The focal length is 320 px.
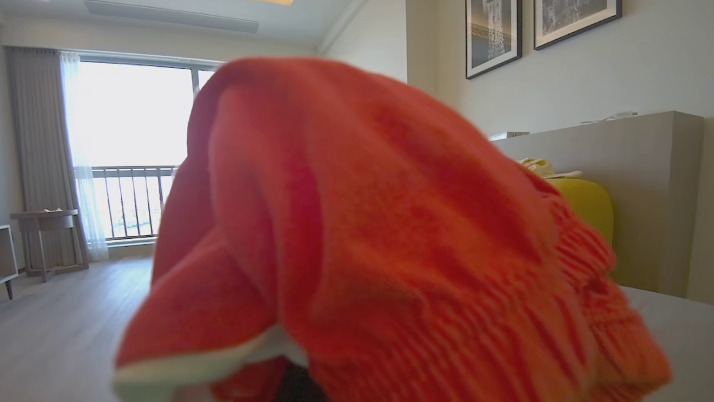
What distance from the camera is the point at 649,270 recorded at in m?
0.894

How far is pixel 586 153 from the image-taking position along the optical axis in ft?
3.432

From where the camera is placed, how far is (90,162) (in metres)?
2.813

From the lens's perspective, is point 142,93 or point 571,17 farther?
point 142,93

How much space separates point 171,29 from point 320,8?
4.656 feet

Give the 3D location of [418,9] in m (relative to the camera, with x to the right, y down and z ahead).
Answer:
(0.424, -1.308, 2.154)

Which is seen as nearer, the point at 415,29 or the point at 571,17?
the point at 571,17

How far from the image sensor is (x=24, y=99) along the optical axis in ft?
8.306

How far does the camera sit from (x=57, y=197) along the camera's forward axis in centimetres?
263.7

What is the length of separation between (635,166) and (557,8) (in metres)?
0.925

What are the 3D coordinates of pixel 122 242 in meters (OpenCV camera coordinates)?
(-2.230, 0.395, 3.006)

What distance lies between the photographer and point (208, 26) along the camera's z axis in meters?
2.953

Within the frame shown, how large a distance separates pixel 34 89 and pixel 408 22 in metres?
3.075

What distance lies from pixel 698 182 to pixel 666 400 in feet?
2.770

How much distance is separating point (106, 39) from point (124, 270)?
2.030 meters

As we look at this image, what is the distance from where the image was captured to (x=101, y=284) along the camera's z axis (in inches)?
86.79

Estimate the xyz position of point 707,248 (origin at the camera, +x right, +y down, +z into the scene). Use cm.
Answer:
(106.9, 14.4, 91.0)

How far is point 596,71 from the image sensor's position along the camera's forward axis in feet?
4.213

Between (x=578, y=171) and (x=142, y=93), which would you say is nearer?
(x=578, y=171)

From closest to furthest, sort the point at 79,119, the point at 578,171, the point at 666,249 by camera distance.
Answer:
the point at 666,249
the point at 578,171
the point at 79,119

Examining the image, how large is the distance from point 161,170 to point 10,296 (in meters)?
1.552

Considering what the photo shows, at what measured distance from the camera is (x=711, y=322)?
572 mm

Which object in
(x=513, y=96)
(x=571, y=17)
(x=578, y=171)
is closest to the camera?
(x=578, y=171)
